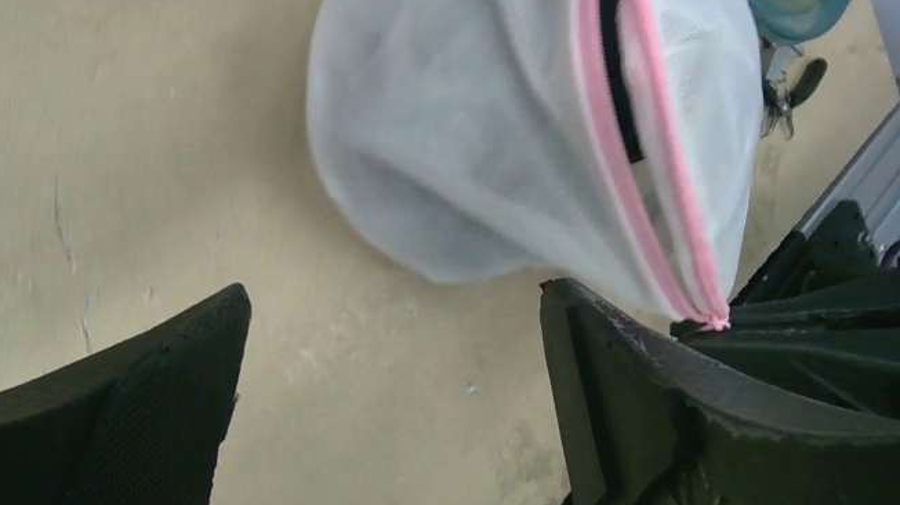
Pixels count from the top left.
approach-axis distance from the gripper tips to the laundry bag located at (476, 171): 6 centimeters
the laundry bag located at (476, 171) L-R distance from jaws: Right: 2 centimeters
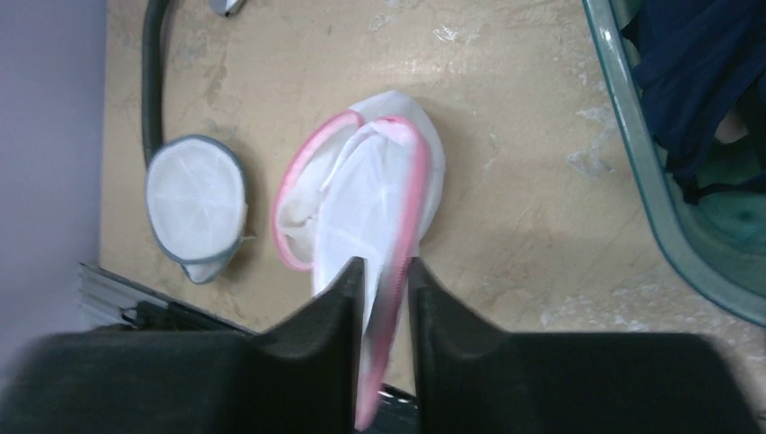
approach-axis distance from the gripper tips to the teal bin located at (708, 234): 8 centimeters
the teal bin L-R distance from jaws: Right: 23 centimeters
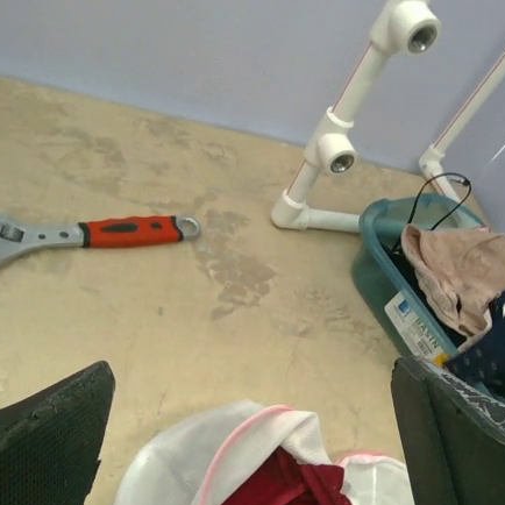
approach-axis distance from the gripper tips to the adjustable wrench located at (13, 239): 27 centimeters
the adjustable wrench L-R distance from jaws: Left: 25 centimeters
